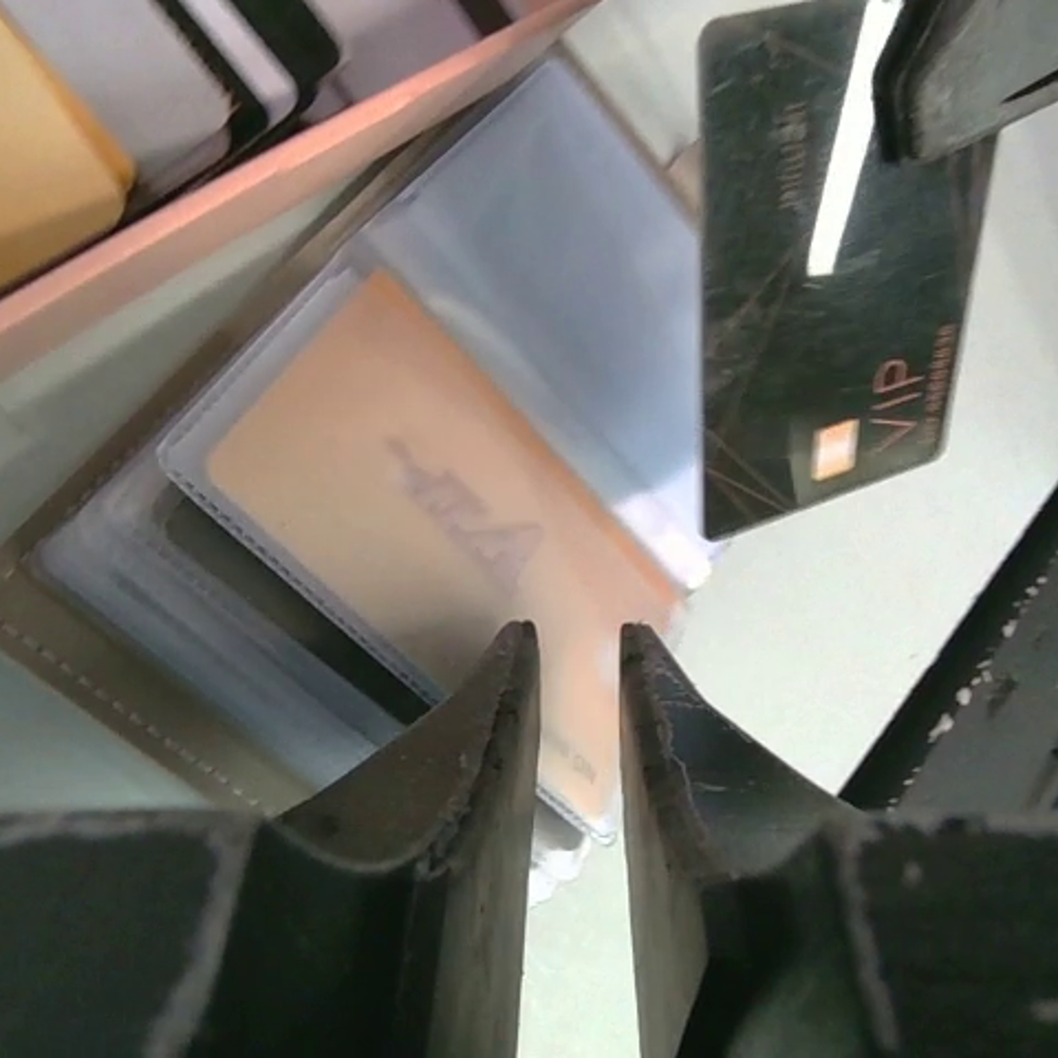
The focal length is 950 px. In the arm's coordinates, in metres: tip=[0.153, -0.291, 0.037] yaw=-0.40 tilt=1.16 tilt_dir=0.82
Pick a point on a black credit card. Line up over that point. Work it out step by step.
Black credit card: pixel (838, 252)
Where the gripper would land: (466, 651)
Gap right in the image ≈ 0.024 m
Gap up in the image ≈ 0.059 m
Image right, in the arm's axes = (cos(yaw), sin(yaw)) = (cos(-0.40), sin(-0.40)) = (0.921, -0.389)
Image up, in the arm's axes = (-sin(yaw), cos(yaw)) = (0.389, 0.921)
Move = gap right · image right + gap up · image up = 0.024 · (0.921, -0.389) + 0.059 · (0.389, 0.921) = (0.045, 0.045) m
Goal = tip + move = (0.153, -0.291) + (0.045, 0.045) = (0.198, -0.246) m
Distance to move = √(0.045² + 0.045²) = 0.064 m
Lined up before moving (within 0.02 m)? 0.064 ≥ 0.02, so no
